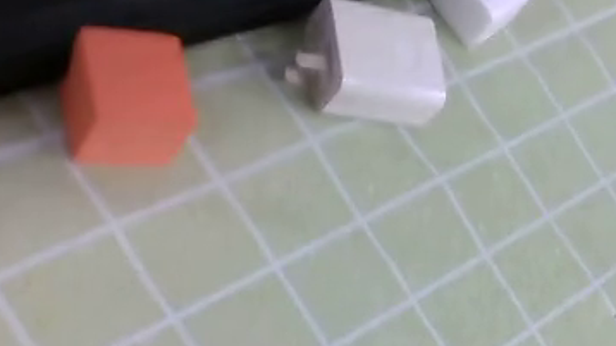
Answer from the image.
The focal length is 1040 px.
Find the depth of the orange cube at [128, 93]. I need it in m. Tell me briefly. The orange cube at [128, 93] lies at roughly 0.368 m from the camera.
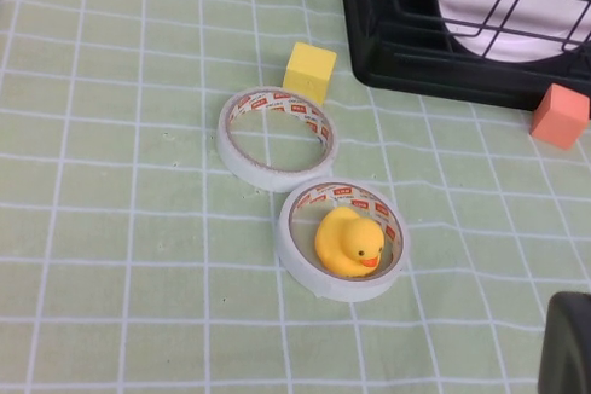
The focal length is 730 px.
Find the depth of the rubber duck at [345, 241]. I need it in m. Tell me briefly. The rubber duck at [345, 241] lies at roughly 0.485 m from the camera.
